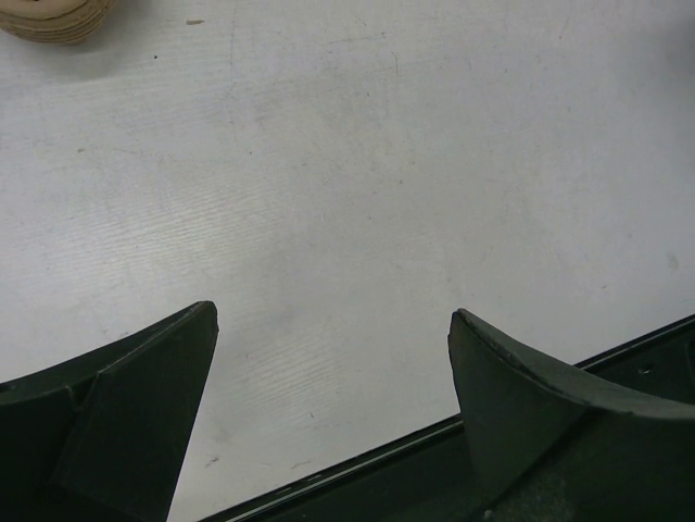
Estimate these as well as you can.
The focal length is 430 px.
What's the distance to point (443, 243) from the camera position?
It's roughly 34.9 centimeters from the lens.
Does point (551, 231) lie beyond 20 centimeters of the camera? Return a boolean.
True
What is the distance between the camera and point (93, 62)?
Looks like 29.1 centimeters.
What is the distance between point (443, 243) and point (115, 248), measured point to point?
Just about 24.4 centimeters.
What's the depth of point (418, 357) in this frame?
It's roughly 33.9 centimeters from the lens.
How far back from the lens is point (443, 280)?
Close to 34.7 centimeters.
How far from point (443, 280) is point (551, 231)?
Just about 11.3 centimeters.
